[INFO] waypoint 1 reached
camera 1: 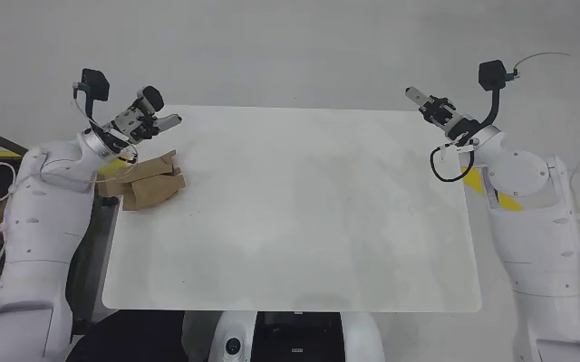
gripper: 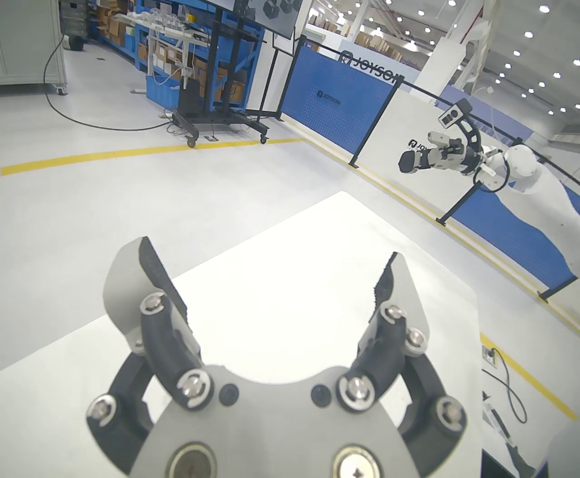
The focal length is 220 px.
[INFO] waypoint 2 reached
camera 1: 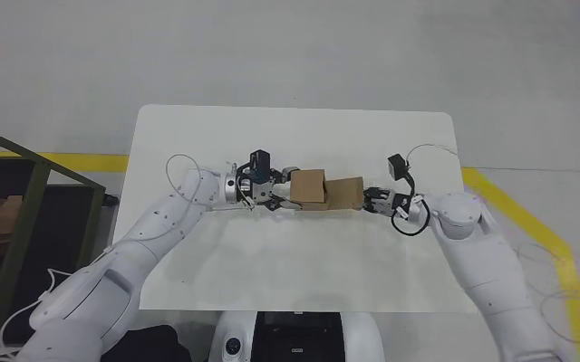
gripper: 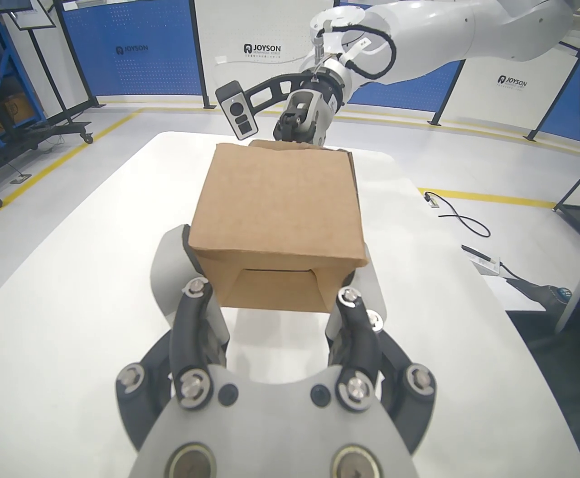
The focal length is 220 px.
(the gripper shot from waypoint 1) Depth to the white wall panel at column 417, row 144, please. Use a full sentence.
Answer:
The camera is separated from the white wall panel at column 417, row 144 by 8.6 ft.
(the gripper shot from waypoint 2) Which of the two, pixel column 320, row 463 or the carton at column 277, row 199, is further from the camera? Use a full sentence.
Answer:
From the camera's viewpoint, the farther of pixel column 320, row 463 and the carton at column 277, row 199 is the carton at column 277, row 199.
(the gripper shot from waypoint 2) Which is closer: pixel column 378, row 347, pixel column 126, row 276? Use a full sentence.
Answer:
Of pixel column 378, row 347 and pixel column 126, row 276, the camera is closer to pixel column 378, row 347.
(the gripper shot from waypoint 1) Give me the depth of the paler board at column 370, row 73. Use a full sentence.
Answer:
The photo places the paler board at column 370, row 73 at a depth of 8.9 ft.
